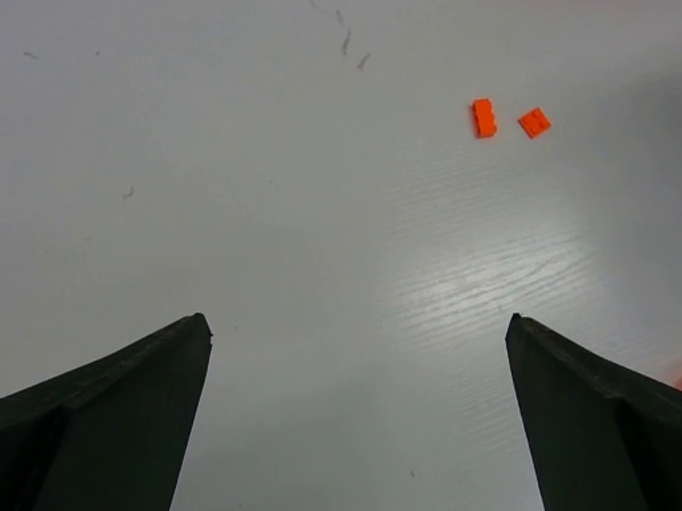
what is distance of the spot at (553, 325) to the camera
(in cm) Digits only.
31.3
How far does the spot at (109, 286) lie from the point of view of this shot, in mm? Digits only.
319
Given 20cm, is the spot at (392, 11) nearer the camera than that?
no
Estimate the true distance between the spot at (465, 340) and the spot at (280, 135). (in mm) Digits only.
173
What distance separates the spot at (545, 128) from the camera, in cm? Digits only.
33.5
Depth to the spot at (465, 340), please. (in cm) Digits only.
31.1
